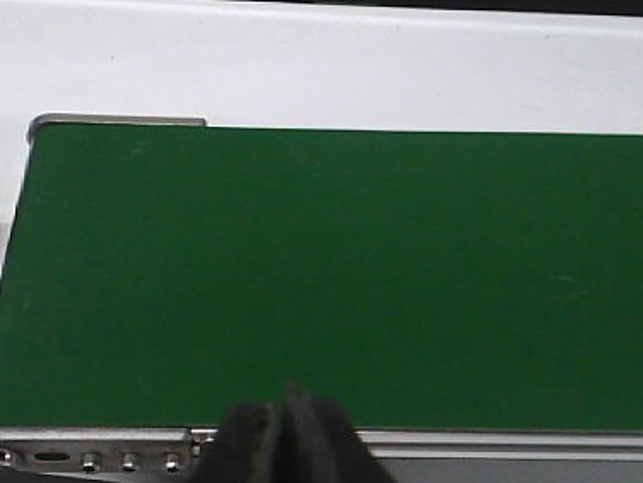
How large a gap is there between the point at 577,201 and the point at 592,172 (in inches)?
0.81

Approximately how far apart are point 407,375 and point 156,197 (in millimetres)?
130

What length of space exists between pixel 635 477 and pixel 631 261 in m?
0.095

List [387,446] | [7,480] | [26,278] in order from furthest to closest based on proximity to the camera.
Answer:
1. [26,278]
2. [387,446]
3. [7,480]

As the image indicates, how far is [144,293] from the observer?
32.4cm

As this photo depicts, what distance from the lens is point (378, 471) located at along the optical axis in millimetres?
93

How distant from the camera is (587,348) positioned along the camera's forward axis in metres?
0.326

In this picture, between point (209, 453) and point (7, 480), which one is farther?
point (7, 480)

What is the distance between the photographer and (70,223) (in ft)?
1.124

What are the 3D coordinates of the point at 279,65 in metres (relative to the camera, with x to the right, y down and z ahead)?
(-0.026, -0.107, 0.517)

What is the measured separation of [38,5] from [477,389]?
0.382 metres

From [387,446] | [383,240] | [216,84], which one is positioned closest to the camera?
[387,446]

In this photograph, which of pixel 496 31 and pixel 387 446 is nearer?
pixel 387 446

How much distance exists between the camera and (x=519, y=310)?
1.098 ft

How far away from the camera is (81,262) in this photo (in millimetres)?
331

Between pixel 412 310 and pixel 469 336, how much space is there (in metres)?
0.023

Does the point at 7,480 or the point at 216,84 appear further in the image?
the point at 216,84

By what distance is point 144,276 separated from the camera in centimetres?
32.9

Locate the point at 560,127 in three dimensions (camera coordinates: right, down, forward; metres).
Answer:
(0.140, -0.066, 0.504)

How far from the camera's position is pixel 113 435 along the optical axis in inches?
11.21

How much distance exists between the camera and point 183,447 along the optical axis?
0.288 metres

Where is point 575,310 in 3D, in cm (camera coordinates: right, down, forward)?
(10.0, 2.7, 33.7)

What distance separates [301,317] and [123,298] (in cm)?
6.9
